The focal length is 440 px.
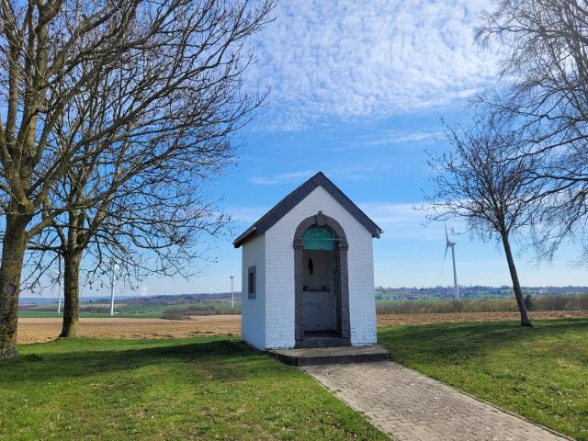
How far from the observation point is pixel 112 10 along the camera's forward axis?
404 inches

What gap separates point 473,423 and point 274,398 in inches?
134

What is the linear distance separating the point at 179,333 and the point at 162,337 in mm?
3395

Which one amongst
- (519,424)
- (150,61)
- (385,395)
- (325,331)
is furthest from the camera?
(325,331)

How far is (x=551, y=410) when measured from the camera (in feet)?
25.1

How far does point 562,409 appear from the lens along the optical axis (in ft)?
25.1

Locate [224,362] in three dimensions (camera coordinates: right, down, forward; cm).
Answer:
(-190, 389, 1199)

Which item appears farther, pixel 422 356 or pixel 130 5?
pixel 422 356

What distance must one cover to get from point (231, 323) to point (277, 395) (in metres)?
40.5

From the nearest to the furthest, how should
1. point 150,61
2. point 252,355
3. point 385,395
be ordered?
point 385,395, point 150,61, point 252,355

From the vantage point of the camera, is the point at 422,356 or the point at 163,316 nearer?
the point at 422,356

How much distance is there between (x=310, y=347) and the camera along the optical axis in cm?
1297

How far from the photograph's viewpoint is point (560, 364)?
10805 millimetres

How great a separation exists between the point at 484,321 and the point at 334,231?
633 inches

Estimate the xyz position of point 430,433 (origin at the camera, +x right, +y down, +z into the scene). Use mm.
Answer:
(2036, 3174, 6523)

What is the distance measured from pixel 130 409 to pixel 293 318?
6156mm

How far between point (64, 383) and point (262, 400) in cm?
479

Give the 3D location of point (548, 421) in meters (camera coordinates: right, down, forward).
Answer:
(4.14, 3.26, 7.10)

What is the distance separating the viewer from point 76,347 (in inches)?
675

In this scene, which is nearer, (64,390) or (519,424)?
(519,424)

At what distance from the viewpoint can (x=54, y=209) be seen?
1176cm

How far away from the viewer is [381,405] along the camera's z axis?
791cm

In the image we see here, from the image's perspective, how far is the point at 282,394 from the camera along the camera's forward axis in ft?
27.2
